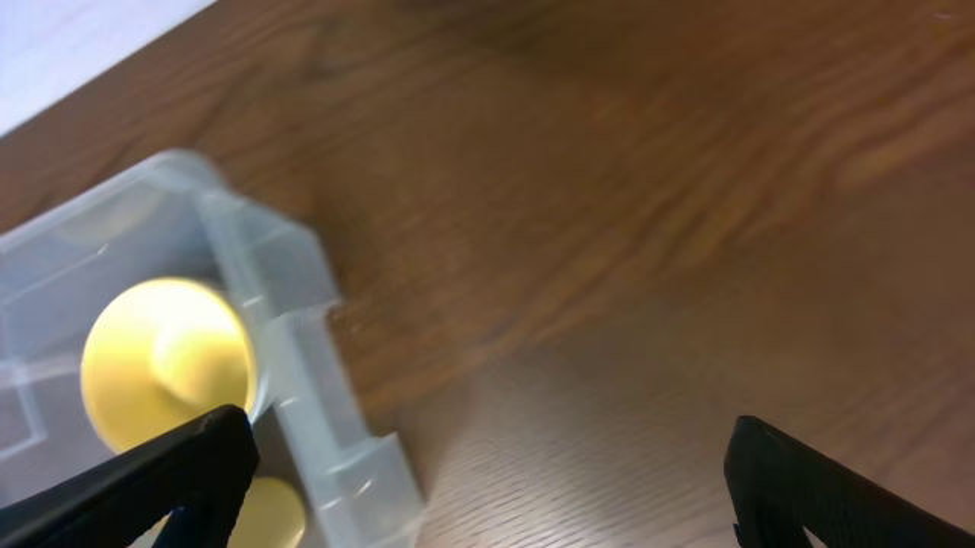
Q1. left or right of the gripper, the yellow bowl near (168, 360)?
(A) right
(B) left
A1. B

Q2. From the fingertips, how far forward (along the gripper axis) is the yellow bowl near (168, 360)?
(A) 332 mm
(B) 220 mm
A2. B

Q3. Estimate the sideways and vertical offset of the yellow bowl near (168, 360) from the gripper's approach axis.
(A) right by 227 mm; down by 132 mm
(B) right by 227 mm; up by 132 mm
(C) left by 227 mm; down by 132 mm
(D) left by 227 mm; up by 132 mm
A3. C

